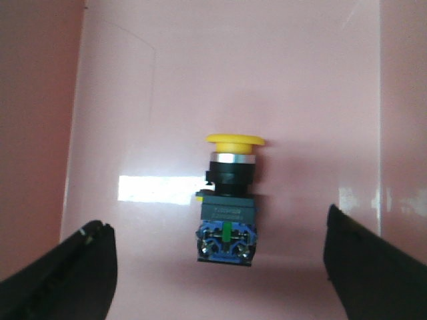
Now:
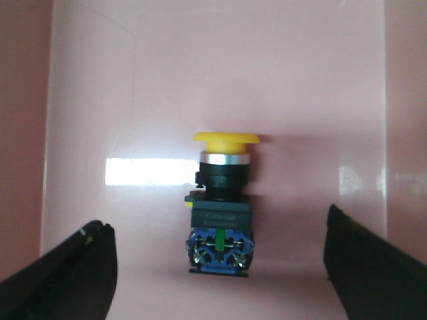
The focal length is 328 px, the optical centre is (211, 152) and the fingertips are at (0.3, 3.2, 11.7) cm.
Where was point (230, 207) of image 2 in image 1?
[236, 202]
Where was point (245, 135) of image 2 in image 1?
[252, 137]
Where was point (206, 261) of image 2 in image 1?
[213, 251]
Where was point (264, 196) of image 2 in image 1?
[267, 196]
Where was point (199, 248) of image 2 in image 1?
[207, 239]
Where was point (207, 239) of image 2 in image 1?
[215, 230]
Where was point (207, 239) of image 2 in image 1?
[215, 231]
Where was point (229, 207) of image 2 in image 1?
[235, 201]
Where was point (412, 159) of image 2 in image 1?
[403, 176]
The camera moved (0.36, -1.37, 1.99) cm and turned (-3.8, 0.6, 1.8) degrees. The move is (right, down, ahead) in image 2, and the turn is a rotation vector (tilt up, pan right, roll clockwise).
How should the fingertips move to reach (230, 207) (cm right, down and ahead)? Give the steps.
Match in image 1: (236, 202)
Lens distortion: small
Corrected for the turn = (236, 202) rotated by (3.8, -0.6, -1.8) degrees = (234, 179)
Disparity in y = 179 - 207 = -28 px
Pixels from centre = 179 - 152 = 27 px
Depth = (focal length * move down - pixels from centre * move ahead) / disparity = (328 * (-1.37) - 27 * 1.99) / (-28) = (-449.36 - 53.73) / (-28) = -503.09 / (-28) = 18.0 cm
Right of the camera = (x - centre x) * depth / focal length = (230 - 211) * 18.0 / 328 = 1.0 cm
Down from the camera = (y - centre y) * depth / focal length = (207 - 152) * 18.0 / 328 = 3.0 cm
Offset = (right, down, depth) - fingertips = (1.0, 3.0, 18.0) - (0.3, 3.2, 11.7) = (0.7, -0.2, 6.3) cm
Would the fingertips close on that exact spot? no
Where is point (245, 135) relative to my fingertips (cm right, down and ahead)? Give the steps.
Match in image 1: (252, 137)
Lens distortion: small
Corrected for the turn = (252, 137) rotated by (3.8, -0.6, -1.8) degrees = (248, 114)
Disparity in y = 114 - 135 = -21 px
Pixels from centre = 114 - 152 = -38 px
Depth = (focal length * move down - pixels from centre * move ahead) / disparity = (328 * (-1.37) - (-38) * 1.99) / (-21) = (-449.36 - (-75.62)) / (-21) = -373.74 / (-21) = 17.8 cm
Right of the camera = (x - centre x) * depth / focal length = (245 - 211) * 17.8 / 328 = 1.8 cm
Down from the camera = (y - centre y) * depth / focal length = (135 - 152) * 17.8 / 328 = -0.9 cm
Offset = (right, down, depth) - fingertips = (1.8, -0.9, 17.8) - (0.3, 3.2, 11.7) = (1.5, -4.1, 6.1) cm
Would the fingertips close on that exact spot? no
